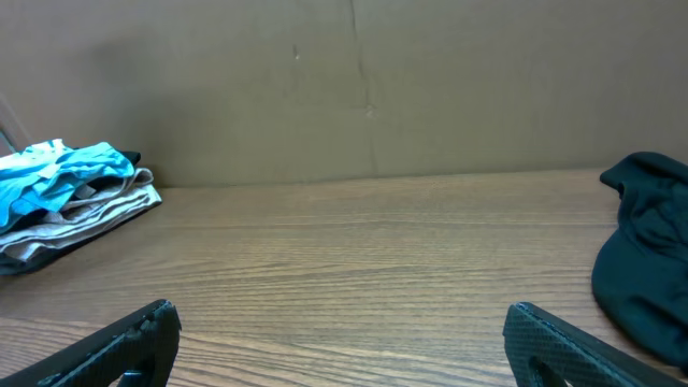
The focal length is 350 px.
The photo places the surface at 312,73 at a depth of 570 mm.
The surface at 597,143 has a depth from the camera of 542 mm.
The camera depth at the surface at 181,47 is 594 mm.
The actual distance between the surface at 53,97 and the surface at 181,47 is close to 349 mm.
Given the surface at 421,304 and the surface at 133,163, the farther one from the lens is the surface at 133,163.
